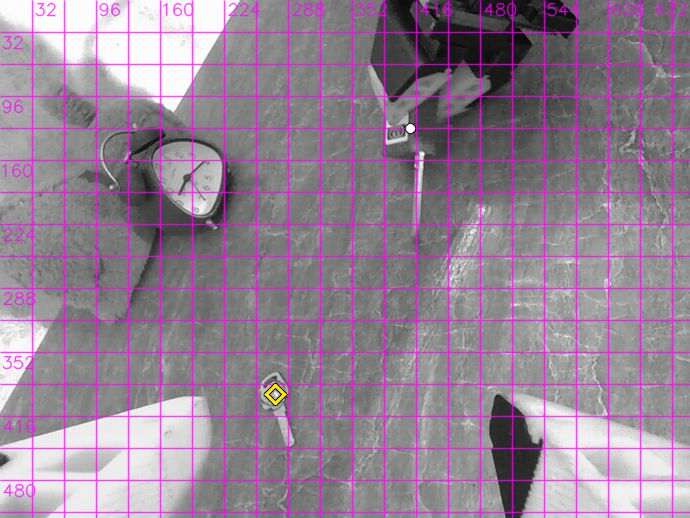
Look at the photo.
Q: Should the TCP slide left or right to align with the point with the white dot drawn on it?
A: Right.
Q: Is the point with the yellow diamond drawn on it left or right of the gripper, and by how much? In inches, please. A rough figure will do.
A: Left 2 inches.
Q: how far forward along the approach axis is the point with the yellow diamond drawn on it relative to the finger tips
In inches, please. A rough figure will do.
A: 6 inches.
